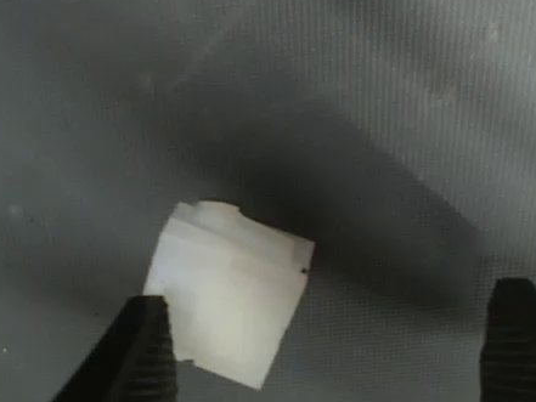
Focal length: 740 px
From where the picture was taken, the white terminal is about 12 centimeters away.
